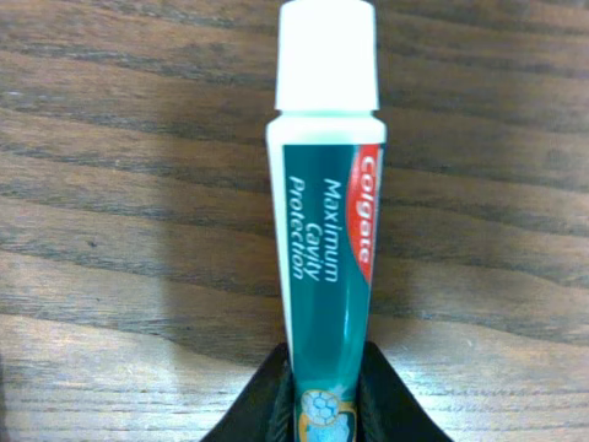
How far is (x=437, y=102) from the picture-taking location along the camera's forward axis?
86 mm

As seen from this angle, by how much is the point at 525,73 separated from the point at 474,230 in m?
0.04

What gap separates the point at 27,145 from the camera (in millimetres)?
91

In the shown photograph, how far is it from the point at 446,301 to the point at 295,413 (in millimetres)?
44

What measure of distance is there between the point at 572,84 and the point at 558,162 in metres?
0.02

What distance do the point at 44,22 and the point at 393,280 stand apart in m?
0.10

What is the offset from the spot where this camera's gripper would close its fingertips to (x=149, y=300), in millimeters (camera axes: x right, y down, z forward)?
(-39, -15, 2)

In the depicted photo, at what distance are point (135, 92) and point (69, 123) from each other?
1.6cm

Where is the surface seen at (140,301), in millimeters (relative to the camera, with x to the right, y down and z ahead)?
(-37, 19, 97)

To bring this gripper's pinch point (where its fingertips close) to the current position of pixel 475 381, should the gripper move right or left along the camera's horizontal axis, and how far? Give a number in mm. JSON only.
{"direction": "right", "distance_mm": 41}

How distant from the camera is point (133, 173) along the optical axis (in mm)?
91

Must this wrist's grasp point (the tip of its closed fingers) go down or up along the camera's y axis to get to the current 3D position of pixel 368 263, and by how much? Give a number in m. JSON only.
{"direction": "up", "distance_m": 0.026}

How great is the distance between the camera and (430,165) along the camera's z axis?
0.09m

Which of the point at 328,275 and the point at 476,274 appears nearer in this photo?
the point at 328,275

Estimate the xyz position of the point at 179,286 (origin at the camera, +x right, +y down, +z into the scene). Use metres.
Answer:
(-0.027, 0.016, 0.096)

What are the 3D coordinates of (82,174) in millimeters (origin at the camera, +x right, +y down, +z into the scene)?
(-47, -10, 92)

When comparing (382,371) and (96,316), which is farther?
(96,316)

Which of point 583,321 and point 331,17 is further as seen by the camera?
point 583,321

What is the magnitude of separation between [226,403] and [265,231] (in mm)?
46

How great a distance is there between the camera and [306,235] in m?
0.07

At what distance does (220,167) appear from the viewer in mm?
90

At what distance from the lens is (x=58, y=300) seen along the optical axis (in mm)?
98

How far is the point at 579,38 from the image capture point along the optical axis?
0.269ft

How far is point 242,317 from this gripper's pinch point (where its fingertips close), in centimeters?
2.0

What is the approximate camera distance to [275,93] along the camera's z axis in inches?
3.42
